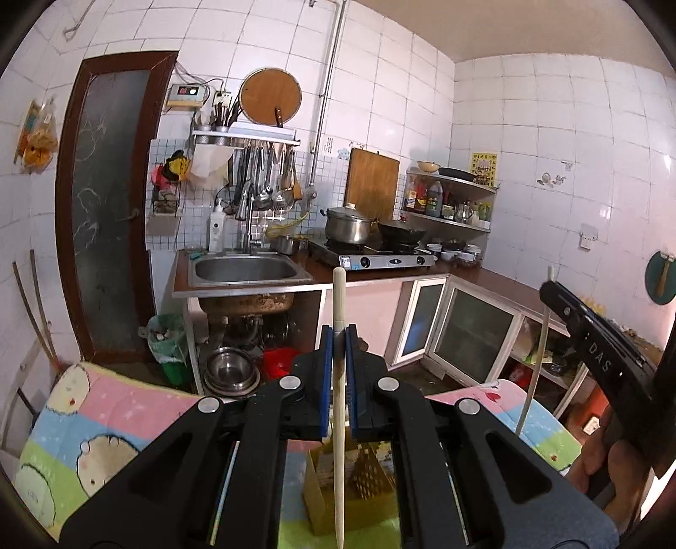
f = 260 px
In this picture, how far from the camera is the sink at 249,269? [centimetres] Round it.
Estimated at 115 centimetres.
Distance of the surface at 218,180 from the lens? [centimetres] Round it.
116 centimetres, roughly.
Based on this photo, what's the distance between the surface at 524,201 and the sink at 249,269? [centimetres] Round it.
192 centimetres
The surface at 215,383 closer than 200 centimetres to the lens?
Yes
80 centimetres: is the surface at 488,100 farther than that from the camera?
Yes
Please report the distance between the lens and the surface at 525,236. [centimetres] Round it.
Looks like 159 centimetres.
